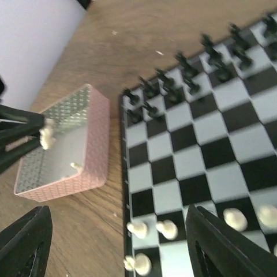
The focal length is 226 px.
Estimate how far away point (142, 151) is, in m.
0.30
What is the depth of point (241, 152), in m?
0.22
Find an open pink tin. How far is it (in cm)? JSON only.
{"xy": [95, 138], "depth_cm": 34.4}
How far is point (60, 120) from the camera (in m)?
0.48
